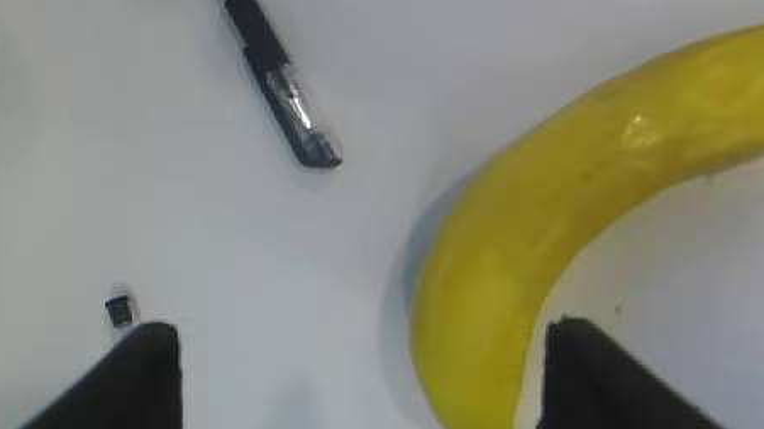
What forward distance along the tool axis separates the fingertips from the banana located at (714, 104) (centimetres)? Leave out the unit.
10.8
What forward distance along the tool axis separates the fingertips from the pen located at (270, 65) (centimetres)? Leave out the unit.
16.4
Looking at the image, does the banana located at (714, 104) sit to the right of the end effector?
Yes
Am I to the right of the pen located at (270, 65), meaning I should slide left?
Yes
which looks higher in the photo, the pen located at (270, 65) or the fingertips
The pen located at (270, 65)
